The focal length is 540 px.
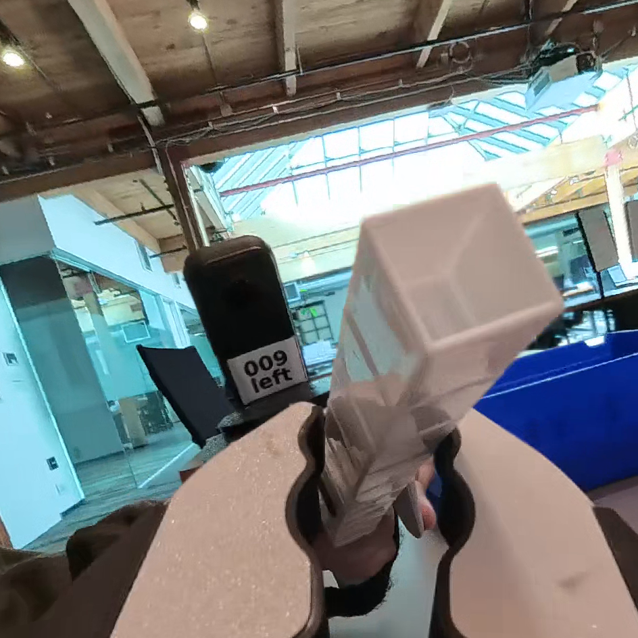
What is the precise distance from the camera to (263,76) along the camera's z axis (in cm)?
555.8

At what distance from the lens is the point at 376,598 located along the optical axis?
26.3cm

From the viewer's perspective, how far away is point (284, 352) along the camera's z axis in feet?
0.99

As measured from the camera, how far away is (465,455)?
10.0cm

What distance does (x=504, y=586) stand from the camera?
2.72 inches

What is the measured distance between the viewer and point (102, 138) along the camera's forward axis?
5556mm

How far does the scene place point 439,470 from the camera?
117 mm
